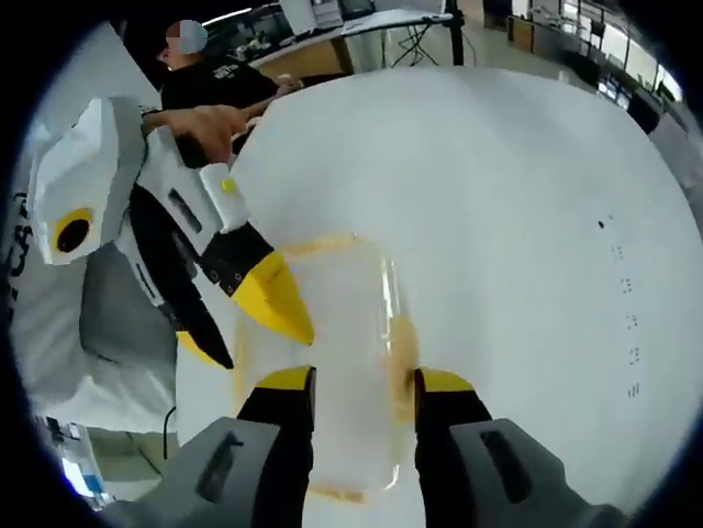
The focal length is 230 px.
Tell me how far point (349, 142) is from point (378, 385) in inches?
12.50

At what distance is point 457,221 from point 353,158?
16.5 centimetres

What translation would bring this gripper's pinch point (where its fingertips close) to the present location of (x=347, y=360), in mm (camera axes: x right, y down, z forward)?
(-22, 27, 69)

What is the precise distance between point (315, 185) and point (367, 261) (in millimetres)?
137

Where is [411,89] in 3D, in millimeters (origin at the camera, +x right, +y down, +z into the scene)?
(102, -352, 352)

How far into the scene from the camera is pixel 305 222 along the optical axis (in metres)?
0.270

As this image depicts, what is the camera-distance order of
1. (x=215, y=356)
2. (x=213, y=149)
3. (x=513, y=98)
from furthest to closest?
(x=513, y=98) → (x=215, y=356) → (x=213, y=149)

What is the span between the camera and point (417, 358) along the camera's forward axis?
18.3 cm

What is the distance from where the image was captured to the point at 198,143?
0.081m

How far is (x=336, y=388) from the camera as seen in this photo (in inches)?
7.42

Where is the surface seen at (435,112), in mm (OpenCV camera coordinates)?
(123, -252, 303)

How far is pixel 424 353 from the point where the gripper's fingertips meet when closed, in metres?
0.072

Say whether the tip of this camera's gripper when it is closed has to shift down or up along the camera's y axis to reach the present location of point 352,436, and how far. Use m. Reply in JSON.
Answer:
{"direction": "down", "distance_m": 0.094}

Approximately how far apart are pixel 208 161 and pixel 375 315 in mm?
176

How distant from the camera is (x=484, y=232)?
209mm

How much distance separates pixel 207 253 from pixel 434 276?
0.598ft

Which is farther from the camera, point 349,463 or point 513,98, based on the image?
point 513,98

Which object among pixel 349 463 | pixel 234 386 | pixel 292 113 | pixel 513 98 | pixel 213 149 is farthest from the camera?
pixel 292 113

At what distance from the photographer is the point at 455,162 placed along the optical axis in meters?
0.252

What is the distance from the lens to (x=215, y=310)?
0.841ft

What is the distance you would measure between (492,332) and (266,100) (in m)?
0.956

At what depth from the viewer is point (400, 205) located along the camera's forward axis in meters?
0.244

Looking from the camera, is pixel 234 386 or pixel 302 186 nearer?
pixel 234 386

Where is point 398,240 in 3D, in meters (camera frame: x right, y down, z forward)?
(0.038, -0.028, 0.230)

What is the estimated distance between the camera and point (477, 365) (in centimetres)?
16.7

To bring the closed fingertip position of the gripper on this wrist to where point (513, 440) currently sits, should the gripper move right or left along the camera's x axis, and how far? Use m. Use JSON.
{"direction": "right", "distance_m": 0.033}

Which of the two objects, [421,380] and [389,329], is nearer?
[421,380]
